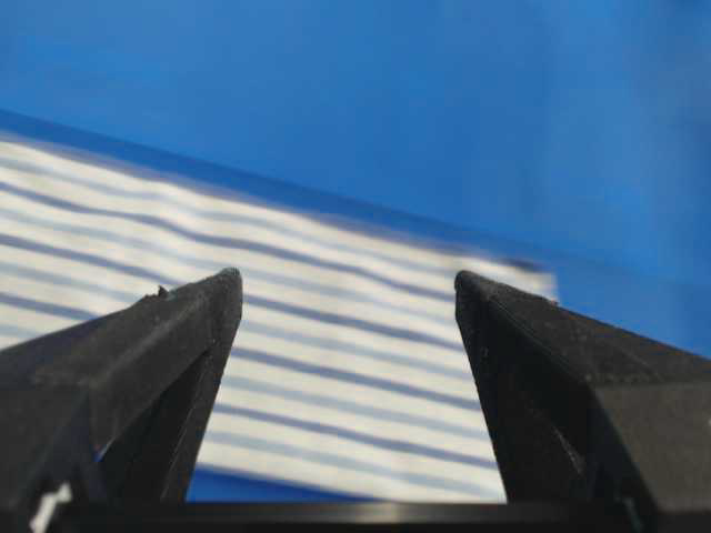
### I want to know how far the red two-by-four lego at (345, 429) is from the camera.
Red two-by-four lego not found.

### Can the camera see the towel right now?
Yes.

### Please tell me the depth of the spot at pixel (414, 325) as seen from the camera.
34.3 cm.

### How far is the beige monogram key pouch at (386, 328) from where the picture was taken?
Can't see any beige monogram key pouch.

